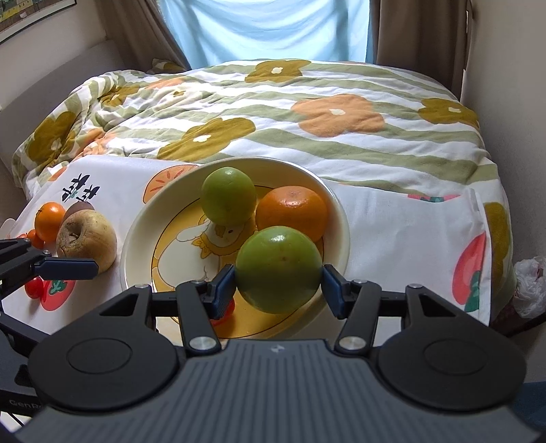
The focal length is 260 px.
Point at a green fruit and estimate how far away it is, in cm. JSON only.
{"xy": [277, 265], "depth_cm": 11.7}
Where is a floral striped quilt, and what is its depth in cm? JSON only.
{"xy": [355, 123], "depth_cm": 66.5}
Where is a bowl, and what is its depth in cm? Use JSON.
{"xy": [171, 245], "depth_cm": 23.4}
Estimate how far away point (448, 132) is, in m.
0.57
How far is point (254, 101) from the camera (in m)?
0.83
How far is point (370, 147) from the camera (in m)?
0.59
